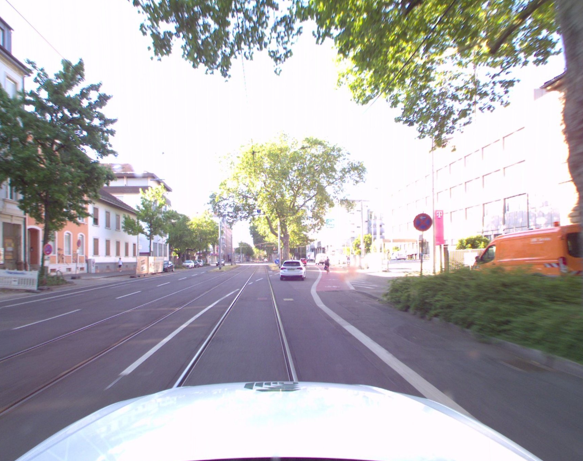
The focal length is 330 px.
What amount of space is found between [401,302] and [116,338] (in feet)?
25.9

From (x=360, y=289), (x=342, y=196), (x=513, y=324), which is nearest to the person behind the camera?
(x=513, y=324)

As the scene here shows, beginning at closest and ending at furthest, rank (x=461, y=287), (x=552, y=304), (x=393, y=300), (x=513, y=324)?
(x=513, y=324) → (x=552, y=304) → (x=461, y=287) → (x=393, y=300)

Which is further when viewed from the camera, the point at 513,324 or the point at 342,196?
the point at 342,196

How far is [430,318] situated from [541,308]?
2696mm

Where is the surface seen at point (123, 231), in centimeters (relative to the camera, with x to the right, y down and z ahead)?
(-1984, 6, 3755)

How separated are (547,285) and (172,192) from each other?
71124 millimetres

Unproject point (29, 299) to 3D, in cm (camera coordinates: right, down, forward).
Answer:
(-1156, 295, 1352)

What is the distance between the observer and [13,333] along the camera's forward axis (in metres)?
6.61

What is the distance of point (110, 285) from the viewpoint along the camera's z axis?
791 inches

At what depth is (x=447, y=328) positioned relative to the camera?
747 cm

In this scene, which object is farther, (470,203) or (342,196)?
(470,203)

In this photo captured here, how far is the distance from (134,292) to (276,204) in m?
36.2

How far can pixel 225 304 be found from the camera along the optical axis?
36.4 feet

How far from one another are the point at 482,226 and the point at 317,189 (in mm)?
30268

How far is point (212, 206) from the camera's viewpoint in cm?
5114

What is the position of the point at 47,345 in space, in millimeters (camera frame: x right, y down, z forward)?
(-4451, 2056, 5556)

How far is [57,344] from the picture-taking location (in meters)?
5.67

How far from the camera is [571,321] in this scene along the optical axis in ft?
16.3

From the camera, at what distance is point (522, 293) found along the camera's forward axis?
6.71 m

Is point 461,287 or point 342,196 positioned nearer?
point 461,287

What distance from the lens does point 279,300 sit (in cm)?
1206

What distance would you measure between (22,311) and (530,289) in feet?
45.6
